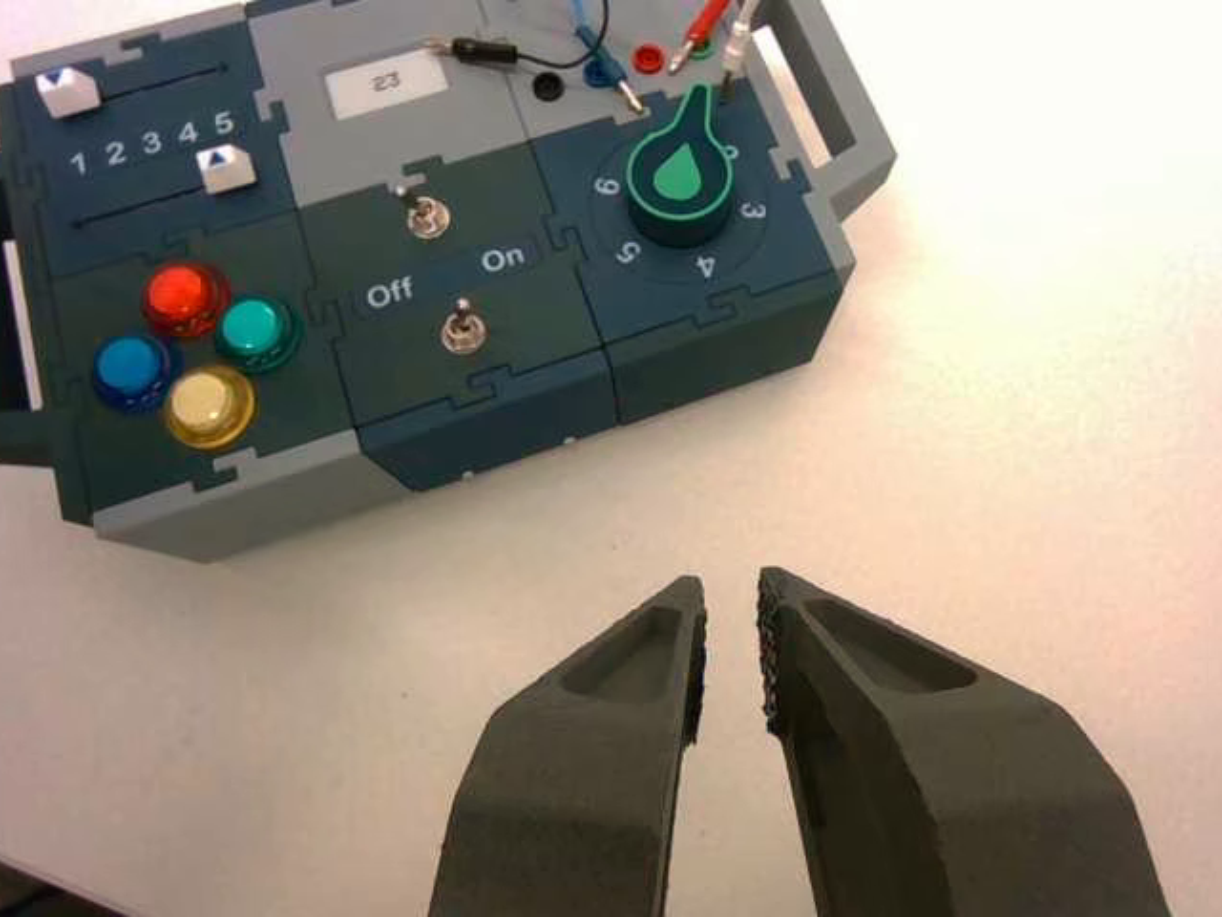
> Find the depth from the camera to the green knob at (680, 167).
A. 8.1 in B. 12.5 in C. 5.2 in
B
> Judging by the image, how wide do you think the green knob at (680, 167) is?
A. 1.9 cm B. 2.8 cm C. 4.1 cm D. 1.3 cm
C
